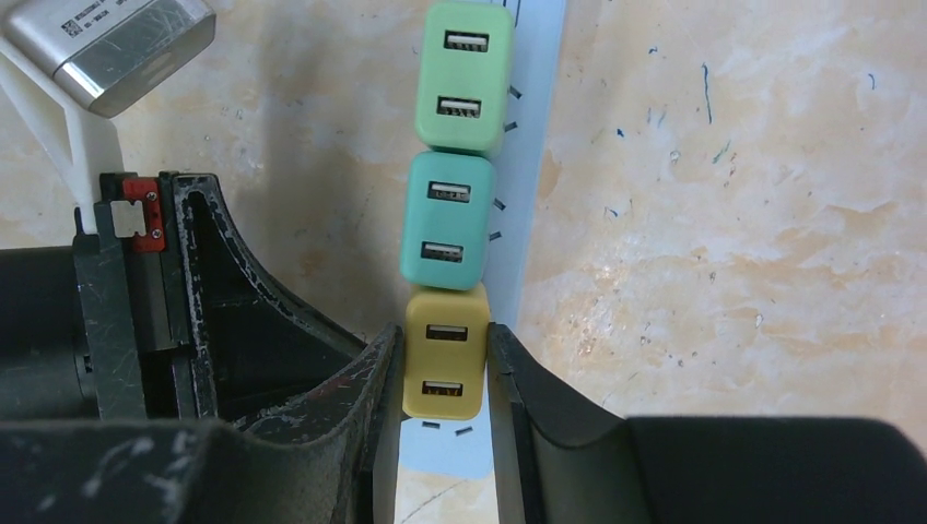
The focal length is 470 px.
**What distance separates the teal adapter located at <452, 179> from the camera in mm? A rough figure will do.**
136

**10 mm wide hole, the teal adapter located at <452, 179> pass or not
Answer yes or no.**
no

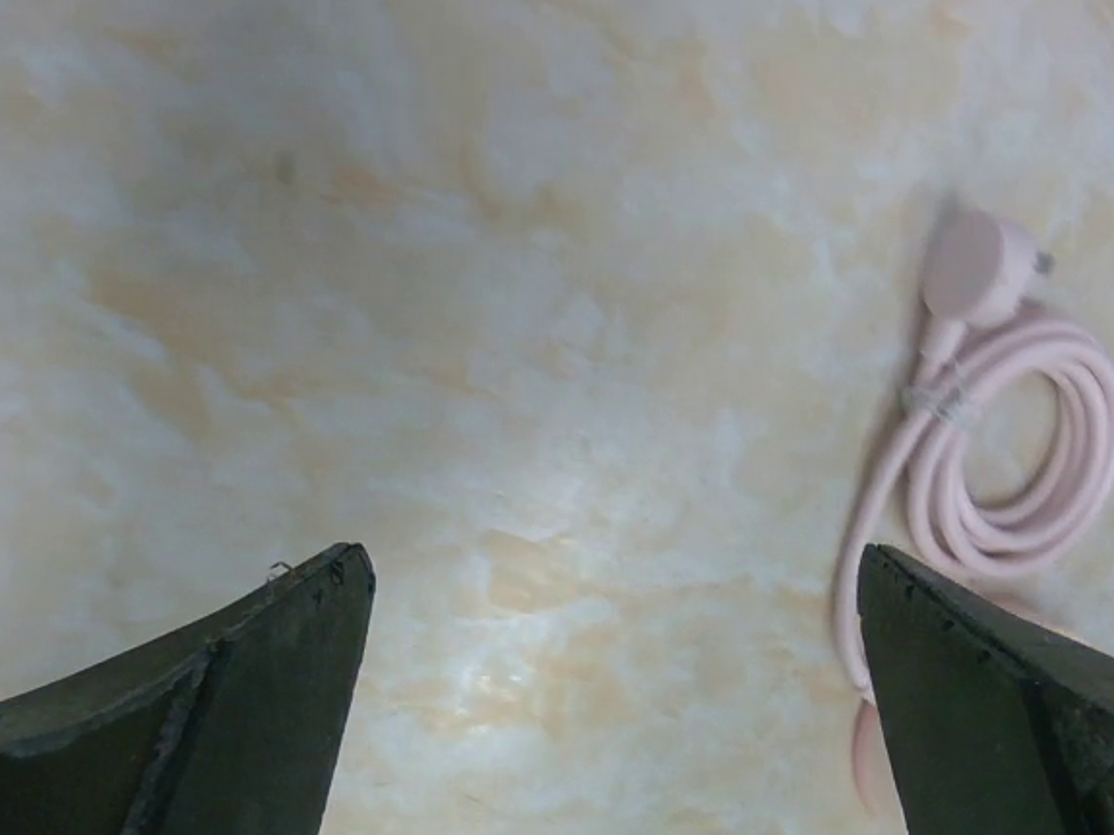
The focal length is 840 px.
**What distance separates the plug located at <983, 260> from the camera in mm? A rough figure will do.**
268

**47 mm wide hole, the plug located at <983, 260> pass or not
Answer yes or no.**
yes

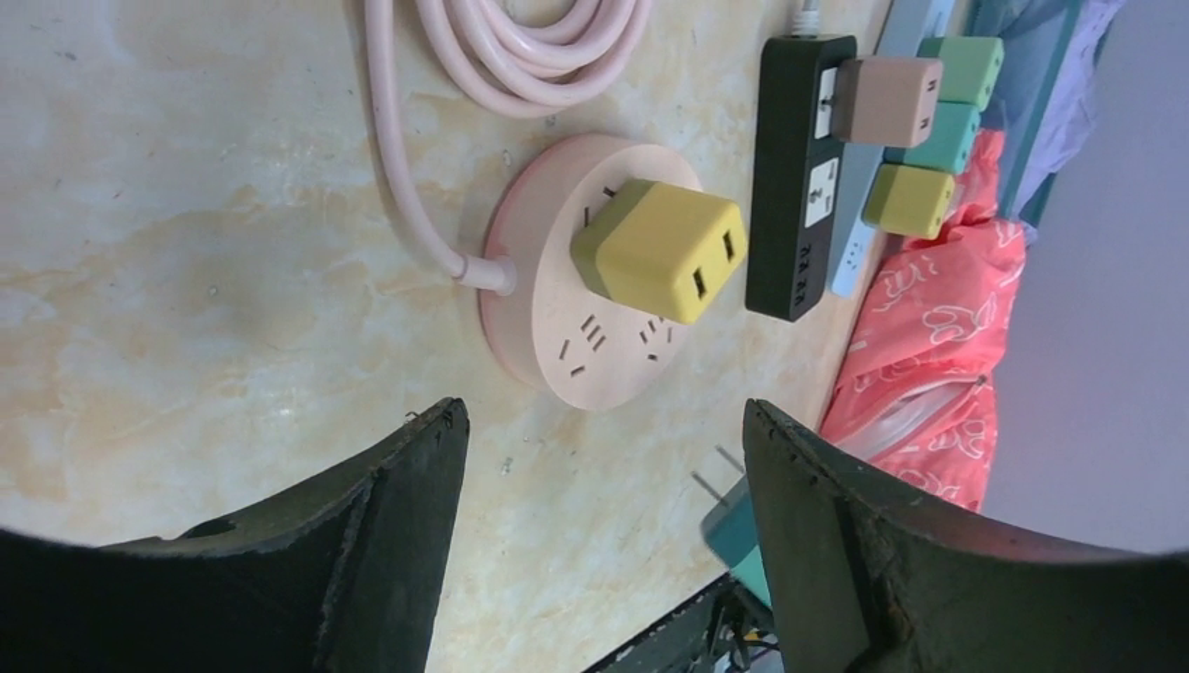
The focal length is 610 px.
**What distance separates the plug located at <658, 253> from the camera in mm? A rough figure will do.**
189

